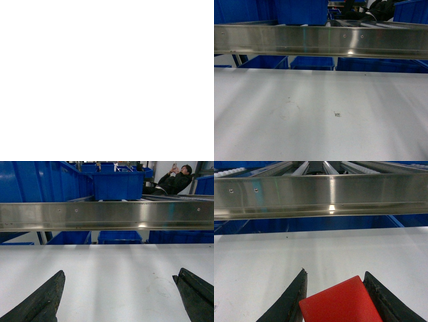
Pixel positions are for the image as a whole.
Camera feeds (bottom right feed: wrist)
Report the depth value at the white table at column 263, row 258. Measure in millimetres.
360
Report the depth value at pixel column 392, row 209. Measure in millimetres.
360
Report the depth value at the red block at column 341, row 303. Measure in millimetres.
66
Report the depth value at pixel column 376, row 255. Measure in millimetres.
362
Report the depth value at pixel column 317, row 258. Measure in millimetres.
357
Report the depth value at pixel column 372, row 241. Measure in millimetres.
404
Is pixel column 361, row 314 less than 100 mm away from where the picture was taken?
yes
